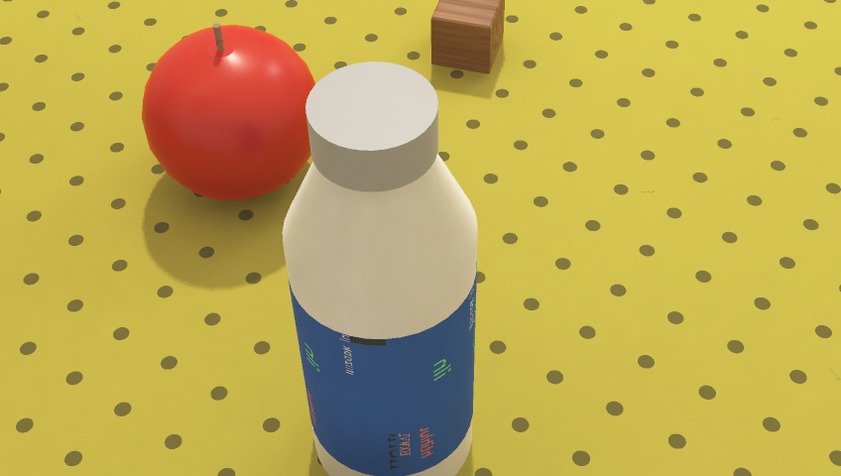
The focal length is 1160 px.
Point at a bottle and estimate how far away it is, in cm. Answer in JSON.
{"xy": [383, 279], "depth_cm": 27.5}
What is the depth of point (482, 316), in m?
0.395
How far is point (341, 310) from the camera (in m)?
0.282
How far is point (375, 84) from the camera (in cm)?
26.7
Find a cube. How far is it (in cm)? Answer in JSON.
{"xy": [467, 34], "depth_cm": 46.5}
